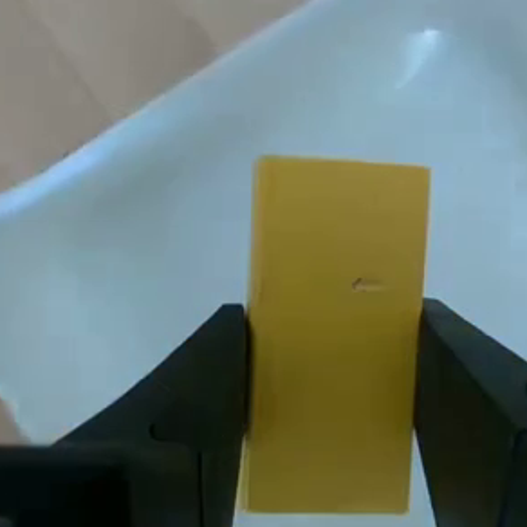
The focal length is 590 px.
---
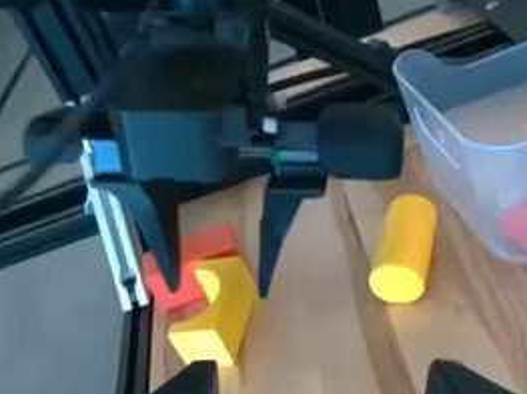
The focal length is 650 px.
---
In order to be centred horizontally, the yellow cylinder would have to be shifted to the left.
